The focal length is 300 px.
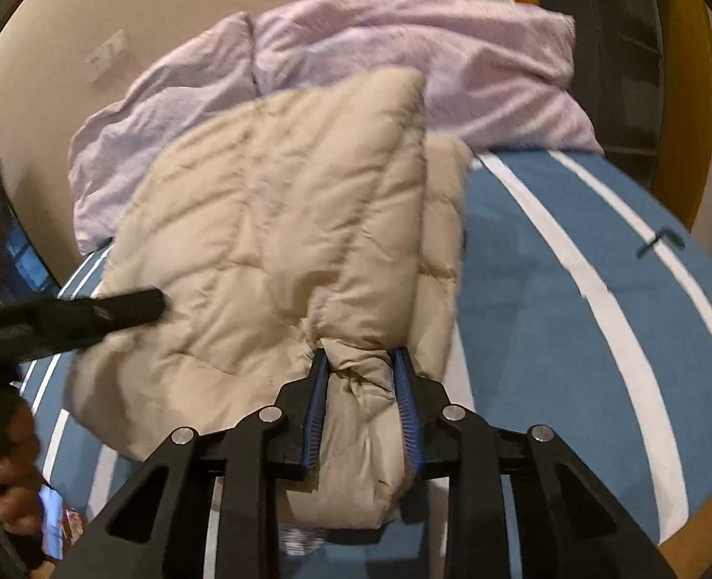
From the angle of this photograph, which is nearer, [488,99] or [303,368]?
[303,368]

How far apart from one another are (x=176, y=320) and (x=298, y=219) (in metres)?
0.076

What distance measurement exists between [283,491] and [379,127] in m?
0.146

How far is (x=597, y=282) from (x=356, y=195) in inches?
7.97

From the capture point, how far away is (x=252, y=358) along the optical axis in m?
0.117

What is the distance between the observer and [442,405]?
81 millimetres

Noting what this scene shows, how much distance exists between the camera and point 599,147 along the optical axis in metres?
0.342

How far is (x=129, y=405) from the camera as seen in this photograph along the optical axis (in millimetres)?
105

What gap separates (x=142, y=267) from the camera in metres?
0.150

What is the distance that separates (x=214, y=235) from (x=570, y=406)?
0.215 m

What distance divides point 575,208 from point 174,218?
368 millimetres

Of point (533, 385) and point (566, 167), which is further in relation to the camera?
point (566, 167)

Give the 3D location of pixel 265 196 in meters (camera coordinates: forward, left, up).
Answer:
(0.138, 0.046, 0.046)

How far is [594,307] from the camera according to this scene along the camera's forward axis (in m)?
0.163

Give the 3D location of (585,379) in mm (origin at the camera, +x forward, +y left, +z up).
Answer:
(130, -135, -54)

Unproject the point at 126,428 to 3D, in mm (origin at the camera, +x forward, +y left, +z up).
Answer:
(102, 114, -70)

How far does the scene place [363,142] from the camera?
116 millimetres

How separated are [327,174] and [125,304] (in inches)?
4.38

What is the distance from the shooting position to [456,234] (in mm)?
144

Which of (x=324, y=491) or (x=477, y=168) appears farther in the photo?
(x=477, y=168)

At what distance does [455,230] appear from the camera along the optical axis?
0.144 metres

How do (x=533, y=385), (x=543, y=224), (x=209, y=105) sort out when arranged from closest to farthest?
(x=533, y=385)
(x=543, y=224)
(x=209, y=105)

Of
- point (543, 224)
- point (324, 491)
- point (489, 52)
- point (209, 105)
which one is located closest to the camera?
point (324, 491)
